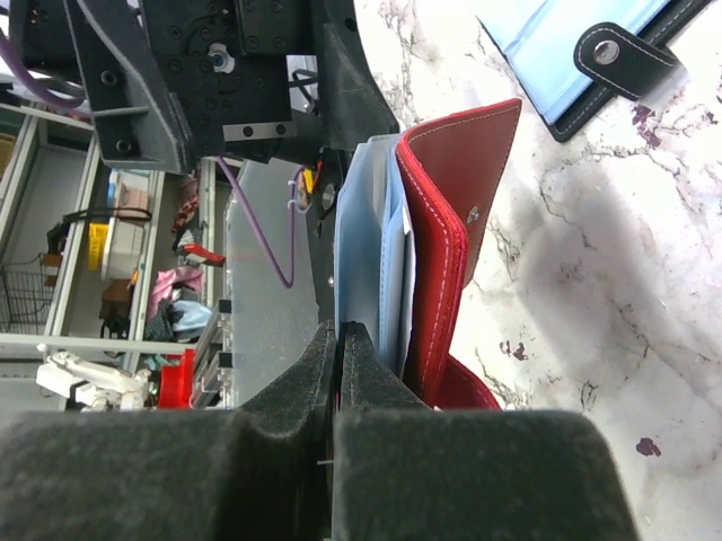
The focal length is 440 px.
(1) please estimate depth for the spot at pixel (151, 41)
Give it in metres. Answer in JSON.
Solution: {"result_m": 0.216}
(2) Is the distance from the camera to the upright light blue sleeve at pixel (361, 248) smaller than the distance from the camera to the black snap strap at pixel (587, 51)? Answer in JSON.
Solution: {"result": true}
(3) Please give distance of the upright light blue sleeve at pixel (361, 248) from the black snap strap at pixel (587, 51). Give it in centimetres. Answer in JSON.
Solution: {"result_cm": 14.7}
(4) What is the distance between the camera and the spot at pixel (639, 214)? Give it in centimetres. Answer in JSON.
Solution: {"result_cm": 20.3}
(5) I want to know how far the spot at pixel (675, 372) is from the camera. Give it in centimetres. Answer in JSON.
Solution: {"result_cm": 18.2}
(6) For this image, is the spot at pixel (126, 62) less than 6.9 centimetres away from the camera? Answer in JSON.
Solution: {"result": false}
